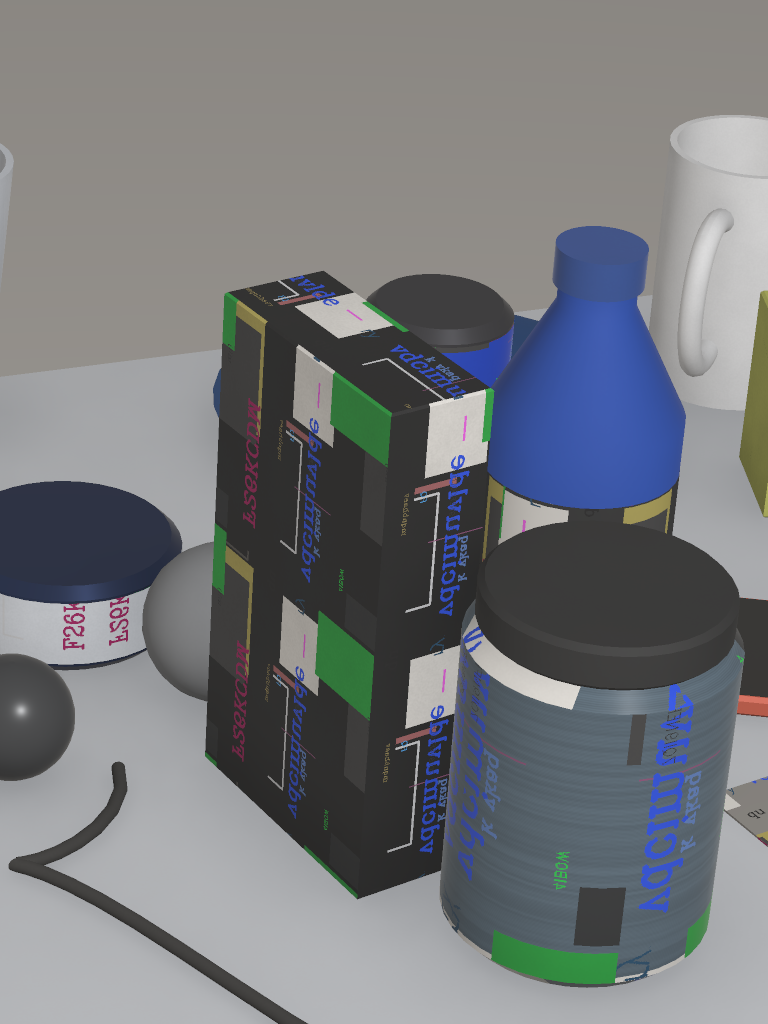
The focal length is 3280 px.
Is the jar at pixel 591,752 or is the mug at pixel 712,257 the farther one from the camera?
Answer:
mug
From the jar at pixel 591,752, how far is the mug at pixel 712,257? Use centimeters.
Answer:
39.3
What distance is there between the point at 517,40 and the box at pixel 342,573? Use centimeters.
Answer:
289.5
